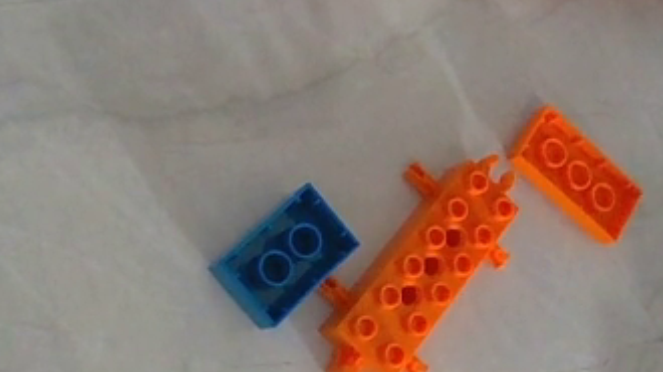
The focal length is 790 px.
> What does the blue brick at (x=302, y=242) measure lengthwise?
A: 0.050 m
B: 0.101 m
A: 0.050 m
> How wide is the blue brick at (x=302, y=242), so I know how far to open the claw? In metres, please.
0.033 m.
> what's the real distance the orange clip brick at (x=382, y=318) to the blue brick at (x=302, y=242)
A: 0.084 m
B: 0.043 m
B: 0.043 m
